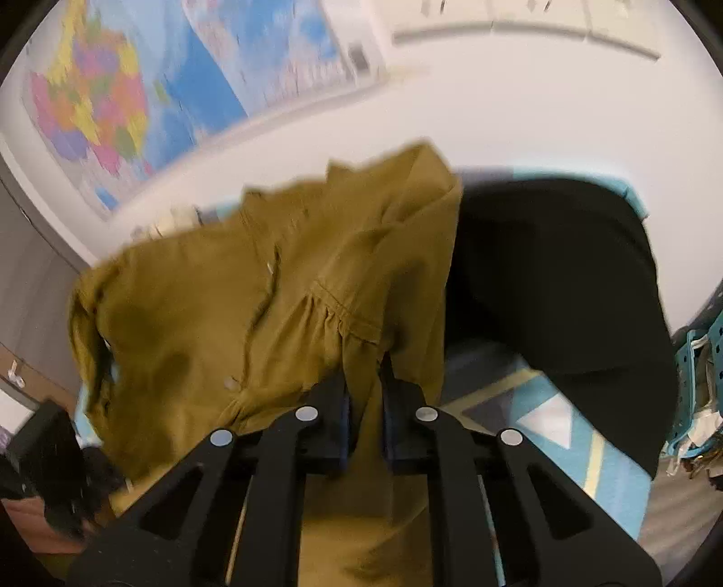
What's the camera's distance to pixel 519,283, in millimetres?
162 mm from the camera.
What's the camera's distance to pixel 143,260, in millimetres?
311 mm from the camera.
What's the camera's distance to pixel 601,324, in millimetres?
127 mm from the camera.
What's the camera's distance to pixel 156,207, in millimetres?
450 mm from the camera.
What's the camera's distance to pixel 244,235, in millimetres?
307 mm from the camera.
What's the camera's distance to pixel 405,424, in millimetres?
79 mm from the camera.
